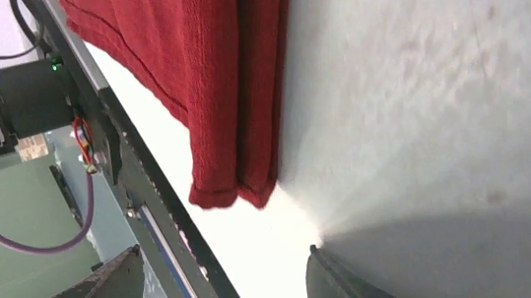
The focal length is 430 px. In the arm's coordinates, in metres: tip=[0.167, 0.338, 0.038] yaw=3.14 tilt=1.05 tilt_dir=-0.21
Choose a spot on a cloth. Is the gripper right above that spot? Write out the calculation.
Cloth: pixel (168, 14)
Where the gripper would land: (288, 226)
Error right in the image ≈ -0.078 m
Error up in the image ≈ 0.058 m
Image right, in the arm's axes = (cos(yaw), sin(yaw)) = (cos(3.14), sin(3.14)) = (-1.000, 0.002)
Image up, in the arm's axes = (-sin(yaw), cos(yaw)) = (-0.002, -1.000)
Move = error right * image right + error up * image up = -0.078 * (-1.000, 0.002) + 0.058 * (-0.002, -1.000) = (0.078, -0.058) m
Target = tip + move = (0.167, 0.338) + (0.078, -0.058) = (0.245, 0.280) m
Distance to move = sqrt(0.078^2 + (-0.058)^2) = 0.097 m
Lined up (within 0.02 m)? 0.097 >= 0.02, so no
